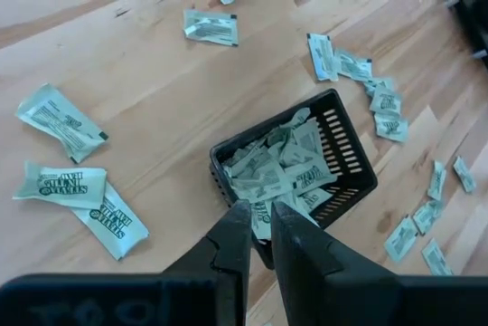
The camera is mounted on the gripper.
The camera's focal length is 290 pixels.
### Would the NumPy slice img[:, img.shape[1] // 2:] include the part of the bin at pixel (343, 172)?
yes

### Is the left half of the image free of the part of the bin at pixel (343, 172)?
yes

